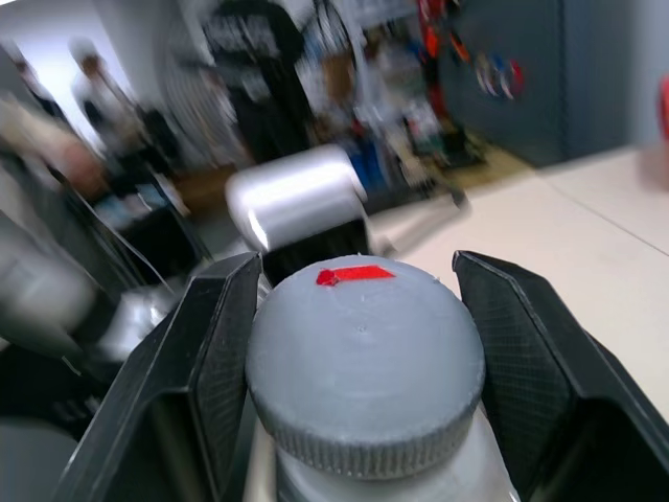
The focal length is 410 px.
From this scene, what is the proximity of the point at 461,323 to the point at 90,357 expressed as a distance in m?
0.323

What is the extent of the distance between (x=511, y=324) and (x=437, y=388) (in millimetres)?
17

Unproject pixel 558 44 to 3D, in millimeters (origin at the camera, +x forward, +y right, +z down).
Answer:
(866, 490, -431)

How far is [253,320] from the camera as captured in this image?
0.088m

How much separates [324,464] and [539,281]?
4.8 centimetres

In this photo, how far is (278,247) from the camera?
0.140 m

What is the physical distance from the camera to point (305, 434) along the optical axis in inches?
2.58

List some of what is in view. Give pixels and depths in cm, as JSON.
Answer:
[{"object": "lid", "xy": [367, 351], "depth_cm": 7.5}]

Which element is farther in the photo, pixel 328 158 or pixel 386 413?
pixel 328 158

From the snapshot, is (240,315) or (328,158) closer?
(240,315)

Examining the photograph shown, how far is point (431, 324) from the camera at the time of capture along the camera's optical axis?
79 millimetres

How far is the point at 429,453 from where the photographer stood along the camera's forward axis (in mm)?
66

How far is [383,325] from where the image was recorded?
7.9cm

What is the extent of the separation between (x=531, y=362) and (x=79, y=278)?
0.339m

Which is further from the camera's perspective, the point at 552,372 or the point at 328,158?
the point at 328,158

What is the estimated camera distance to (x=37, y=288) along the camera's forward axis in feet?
0.927

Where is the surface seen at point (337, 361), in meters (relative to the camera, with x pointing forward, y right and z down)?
(0.074, 0.002, 0.020)

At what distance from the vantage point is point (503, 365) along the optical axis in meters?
0.072
